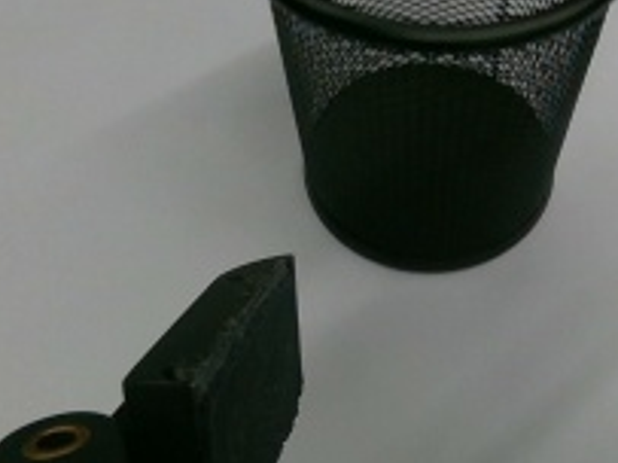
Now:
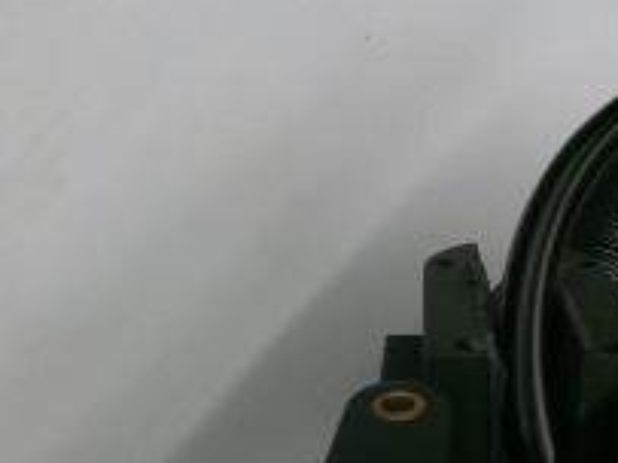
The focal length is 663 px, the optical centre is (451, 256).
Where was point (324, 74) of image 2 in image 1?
out of view
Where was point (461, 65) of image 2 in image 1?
out of view
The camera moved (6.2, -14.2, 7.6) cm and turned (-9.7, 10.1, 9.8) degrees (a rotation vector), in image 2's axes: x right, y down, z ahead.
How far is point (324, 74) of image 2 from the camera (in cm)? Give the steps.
Match in image 1: out of view, so can't triangulate
Depth ≈ 20.1 cm
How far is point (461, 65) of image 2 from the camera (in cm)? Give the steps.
Match in image 1: out of view, so can't triangulate
Depth ≈ 20.9 cm
